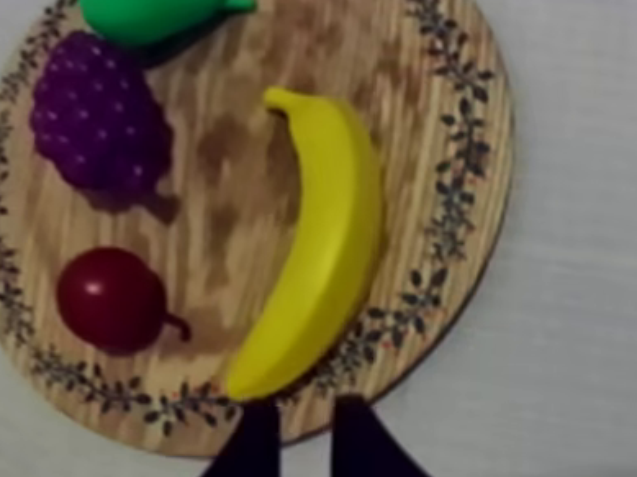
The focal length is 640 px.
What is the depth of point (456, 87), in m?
0.294
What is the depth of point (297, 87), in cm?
33.3
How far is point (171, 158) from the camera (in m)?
0.350
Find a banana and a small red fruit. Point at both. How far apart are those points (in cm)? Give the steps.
Banana: at (321, 289), depth ≈ 27.0 cm
Small red fruit: at (110, 292), depth ≈ 29.7 cm
Gap in the image plane ≈ 10.0 cm
Depth gap = 29.7 - 27.0 = 2.7 cm
Total distance = √(gap in the image plane² + depth gap²) = √(10.0² + 2.7²) = 10.4 cm
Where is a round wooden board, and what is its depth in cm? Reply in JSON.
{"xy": [385, 48], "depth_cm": 31.6}
